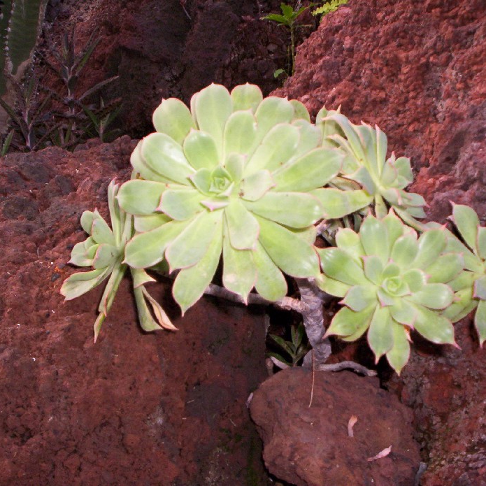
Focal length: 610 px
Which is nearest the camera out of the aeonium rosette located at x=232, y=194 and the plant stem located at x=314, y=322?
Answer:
aeonium rosette
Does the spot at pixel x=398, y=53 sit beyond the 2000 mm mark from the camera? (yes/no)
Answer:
No
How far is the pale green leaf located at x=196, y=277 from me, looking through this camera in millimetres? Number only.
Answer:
481
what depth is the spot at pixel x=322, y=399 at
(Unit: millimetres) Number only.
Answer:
628
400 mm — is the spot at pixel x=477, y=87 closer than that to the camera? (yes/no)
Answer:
No
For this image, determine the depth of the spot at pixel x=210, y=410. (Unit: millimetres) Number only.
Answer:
652
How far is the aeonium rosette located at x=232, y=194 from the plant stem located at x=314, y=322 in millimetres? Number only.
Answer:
180
